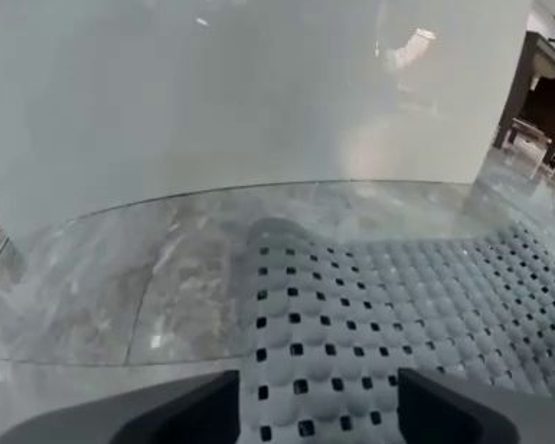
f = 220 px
Question: Estimate the camera's range to the point at [290, 323]. (in centimeters) Round it. Format: JSON
Answer: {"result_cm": 14}

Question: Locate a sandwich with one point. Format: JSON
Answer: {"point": null}

Question: The point at [371, 375] is how far from the point at [466, 289]? (in centimeters) Round it. Format: JSON
Answer: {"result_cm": 20}

Question: Depth estimate for the tall white curved wall located at [240, 72], please. (in centimeters) Round it. Format: JSON
Answer: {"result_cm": 34}

